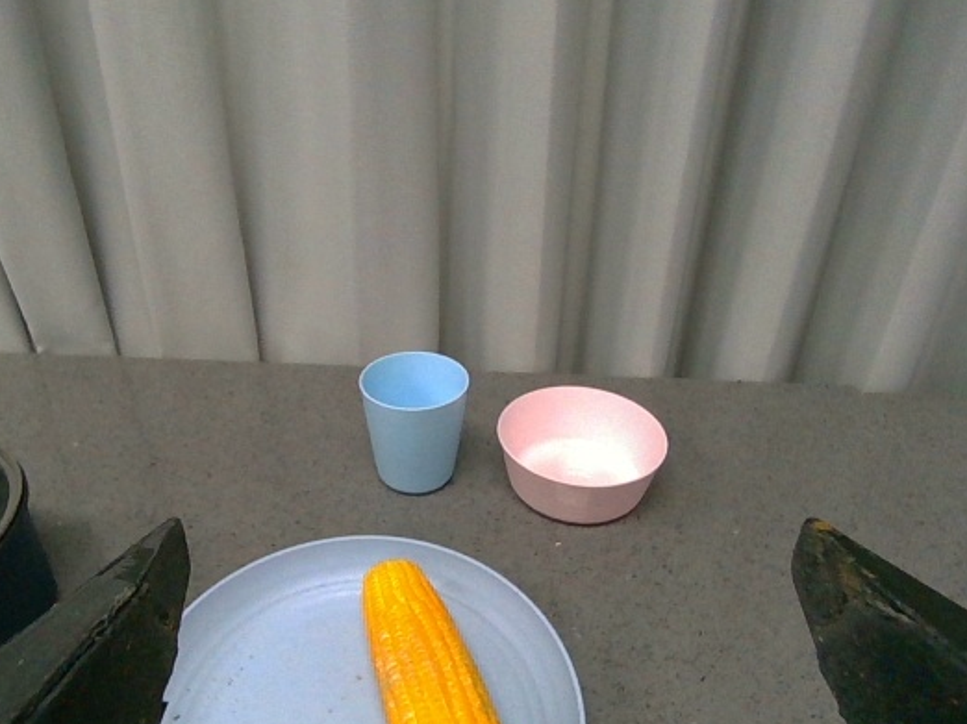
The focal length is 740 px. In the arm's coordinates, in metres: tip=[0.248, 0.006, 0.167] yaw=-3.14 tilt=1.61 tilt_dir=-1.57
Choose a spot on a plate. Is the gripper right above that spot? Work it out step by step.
Plate: at (269, 699)
Going straight down, the gripper lands: below the picture
Offset right in the picture ≈ -0.095 m
Offset up in the picture ≈ 0.187 m
Picture right, in the arm's axes = (cos(yaw), sin(yaw)) = (cos(-3.14), sin(-3.14)) = (-1.000, -0.002)
Picture up, in the arm's axes = (-sin(yaw), cos(yaw)) = (0.002, -1.000)
Move = offset right · picture right + offset up · picture up = -0.095 · (-1.000, -0.002) + 0.187 · (0.002, -1.000) = (0.095, -0.187) m
Goal = tip + move = (0.248, 0.006) + (0.095, -0.187) = (0.343, -0.181) m
Distance to move = √(0.095² + (-0.187)²) = 0.210 m
Lined up (within 0.02 m)? 0.210 ≥ 0.02, so no
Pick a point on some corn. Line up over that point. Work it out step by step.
Corn: at (438, 686)
Going straight down, the gripper lands: below the picture
Offset right in the picture ≈ -0.005 m
Offset up in the picture ≈ 0.158 m
Picture right, in the arm's axes = (cos(yaw), sin(yaw)) = (cos(-3.14), sin(-3.14)) = (-1.000, -0.002)
Picture up, in the arm's axes = (-sin(yaw), cos(yaw)) = (0.002, -1.000)
Move = offset right · picture right + offset up · picture up = -0.005 · (-1.000, -0.002) + 0.158 · (0.002, -1.000) = (0.005, -0.158) m
Goal = tip + move = (0.248, 0.006) + (0.005, -0.158) = (0.253, -0.152) m
Distance to move = √(0.005² + (-0.158)²) = 0.158 m
Already lined up (within 0.02 m)? 0.158 ≥ 0.02, so no
